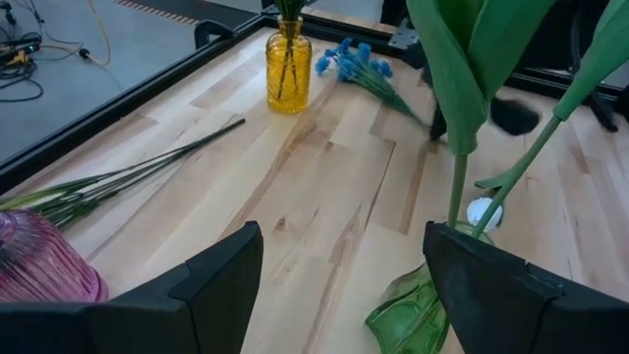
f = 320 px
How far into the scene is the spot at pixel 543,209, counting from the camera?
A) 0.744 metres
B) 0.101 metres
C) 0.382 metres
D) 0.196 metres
C)
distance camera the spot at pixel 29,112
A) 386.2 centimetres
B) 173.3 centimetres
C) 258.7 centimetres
B)
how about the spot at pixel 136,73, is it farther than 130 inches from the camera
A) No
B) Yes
A)
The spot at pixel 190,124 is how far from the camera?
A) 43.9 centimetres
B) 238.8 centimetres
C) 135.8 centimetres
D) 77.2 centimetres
A)
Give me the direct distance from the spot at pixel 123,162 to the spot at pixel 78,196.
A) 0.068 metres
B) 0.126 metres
A)
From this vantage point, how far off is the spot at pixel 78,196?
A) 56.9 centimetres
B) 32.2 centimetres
B)
